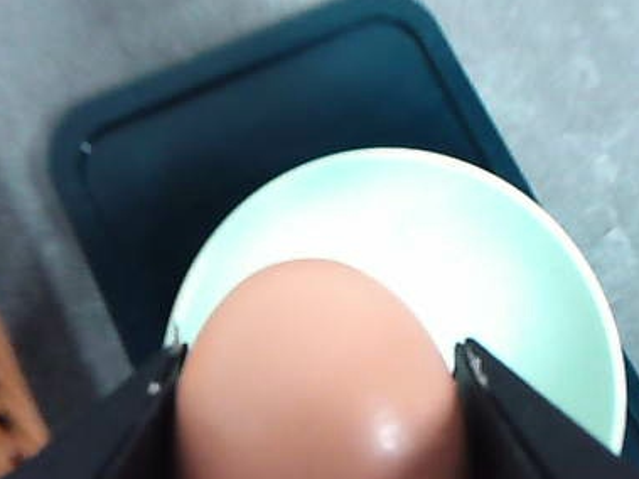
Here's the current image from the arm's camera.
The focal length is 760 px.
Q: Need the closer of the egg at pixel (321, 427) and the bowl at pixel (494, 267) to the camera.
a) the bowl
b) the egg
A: b
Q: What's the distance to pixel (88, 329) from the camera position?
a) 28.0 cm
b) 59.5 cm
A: a
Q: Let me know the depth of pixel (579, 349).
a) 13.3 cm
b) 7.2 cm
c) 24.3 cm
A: c
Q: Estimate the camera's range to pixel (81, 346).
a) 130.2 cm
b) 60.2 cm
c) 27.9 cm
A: c
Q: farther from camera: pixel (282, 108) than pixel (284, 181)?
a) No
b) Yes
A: b
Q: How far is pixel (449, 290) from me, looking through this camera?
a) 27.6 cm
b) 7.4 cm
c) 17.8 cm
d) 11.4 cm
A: a
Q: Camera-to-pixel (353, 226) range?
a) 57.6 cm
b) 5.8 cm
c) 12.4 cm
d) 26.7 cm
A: d
